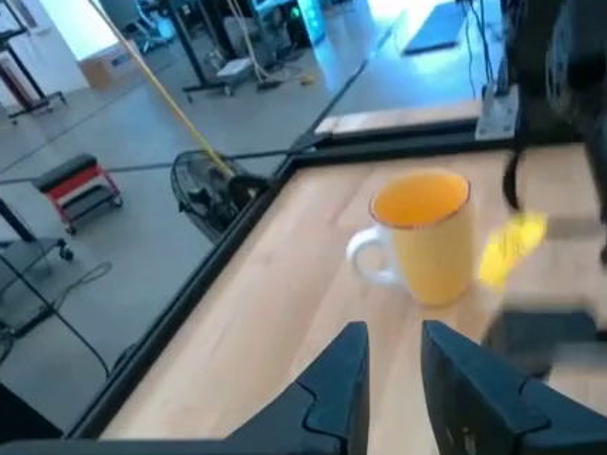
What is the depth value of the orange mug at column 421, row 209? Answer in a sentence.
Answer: From where the picture was taken, the orange mug at column 421, row 209 is about 41.9cm away.
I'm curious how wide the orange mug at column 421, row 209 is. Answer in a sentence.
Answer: From the image, the width of the orange mug at column 421, row 209 is estimated at 9.5cm.
